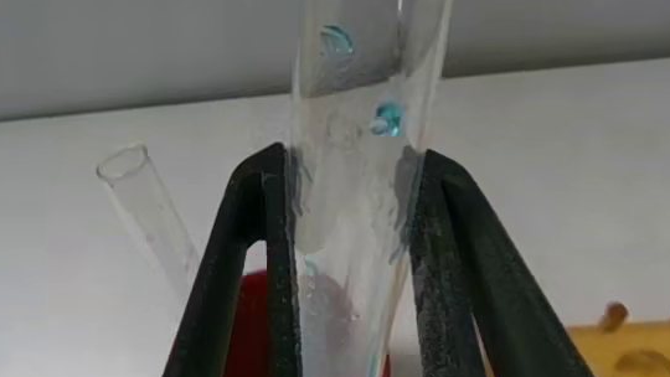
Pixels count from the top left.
<question>camera to pixel x=5, y=328 distance pls
Answer in m.</question>
<answer>0.419</answer>
<question>Find out if pixel x=201, y=22 is farther than 0.29 meters from the camera
Return a boolean.</question>
<answer>True</answer>
<question>Please determine how far apart pixel x=467, y=73 and pixel x=201, y=22 are. Answer in m.</question>
<answer>0.161</answer>
<question>What's the distance from my viewpoint to pixel x=436, y=114 in m?</question>
<answer>0.458</answer>
